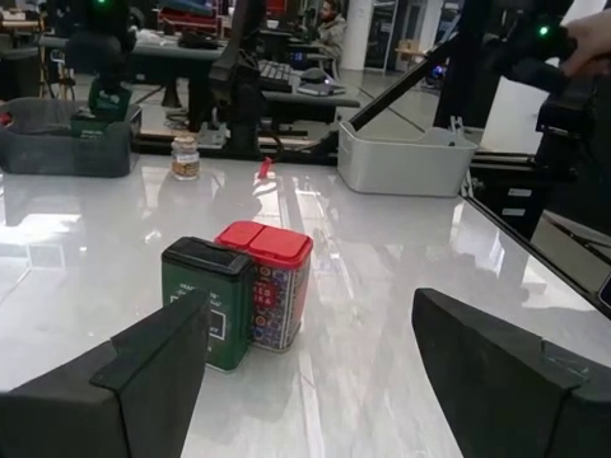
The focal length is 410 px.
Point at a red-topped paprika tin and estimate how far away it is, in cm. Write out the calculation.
Position in the image: (279, 247)
Endpoints: (252, 338), (266, 226)
Size in the image = sqrt((266 - 252)^2 + (338 - 226)^2) = 113 px
Physical size ≈ 8.5 cm
Distance = focal length * physical size / size in the image = 410 * 8.5 / 113 = 30.8 cm
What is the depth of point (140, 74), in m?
1.062
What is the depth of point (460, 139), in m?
0.691
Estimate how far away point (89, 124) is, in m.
0.571
